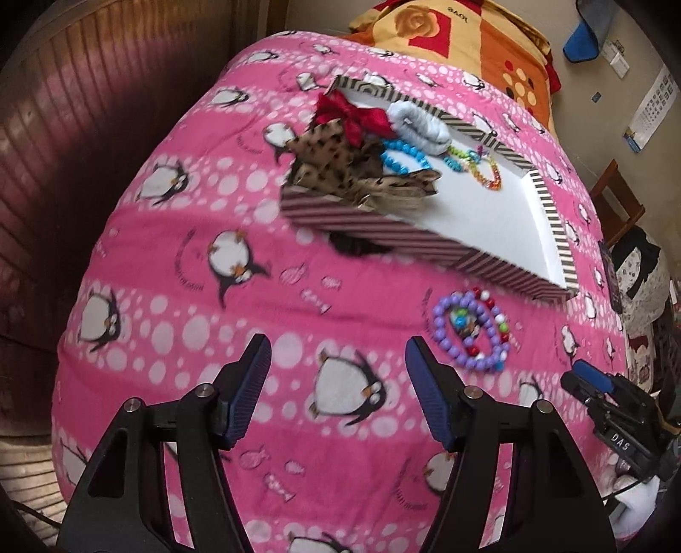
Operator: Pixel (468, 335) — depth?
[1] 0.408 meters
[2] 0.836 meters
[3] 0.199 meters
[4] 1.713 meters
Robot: 3
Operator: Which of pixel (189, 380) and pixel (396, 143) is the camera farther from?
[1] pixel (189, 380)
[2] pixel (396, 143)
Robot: 2
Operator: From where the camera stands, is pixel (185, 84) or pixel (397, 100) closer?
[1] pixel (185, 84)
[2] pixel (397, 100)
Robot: 2
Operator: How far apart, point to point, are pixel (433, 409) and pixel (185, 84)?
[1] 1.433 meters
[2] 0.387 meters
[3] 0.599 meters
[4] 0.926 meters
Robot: 3
